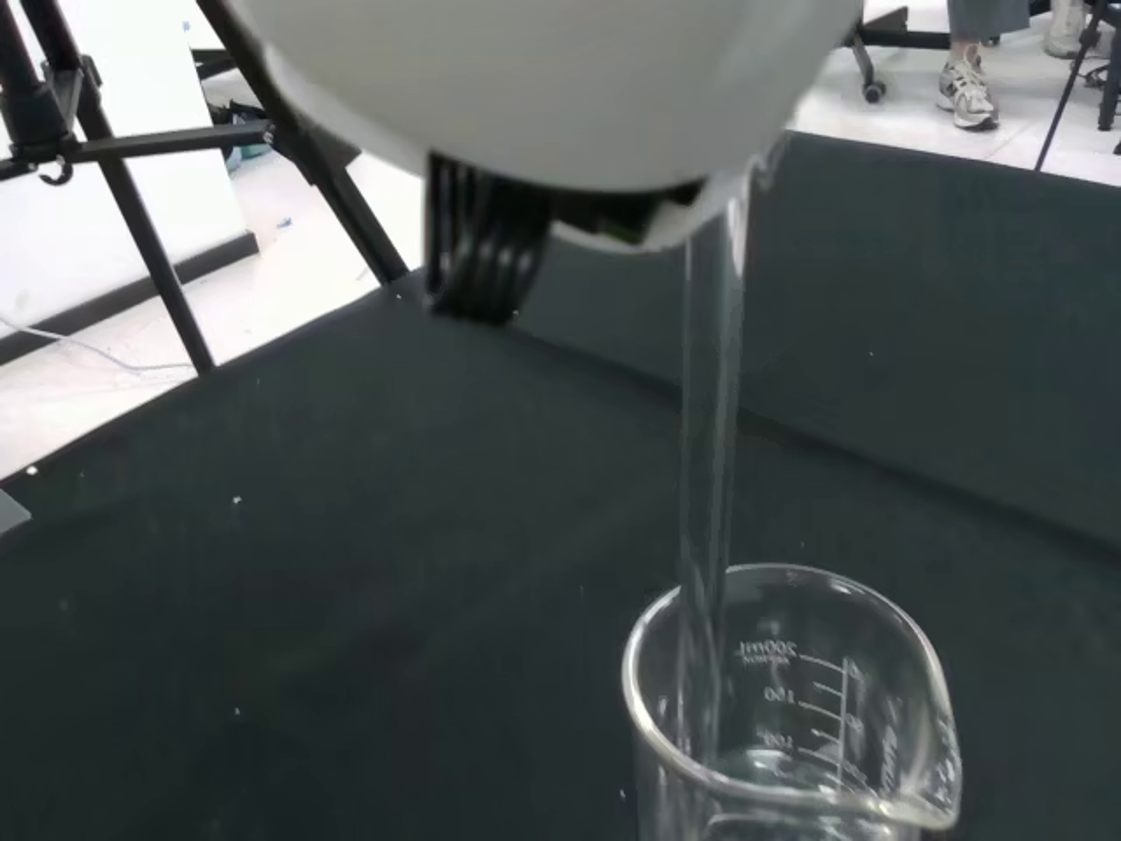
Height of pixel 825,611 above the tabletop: 9 cm
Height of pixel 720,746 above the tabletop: 5 cm
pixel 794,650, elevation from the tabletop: 8 cm
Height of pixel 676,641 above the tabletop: 9 cm
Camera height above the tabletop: 28 cm
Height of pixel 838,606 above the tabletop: 9 cm
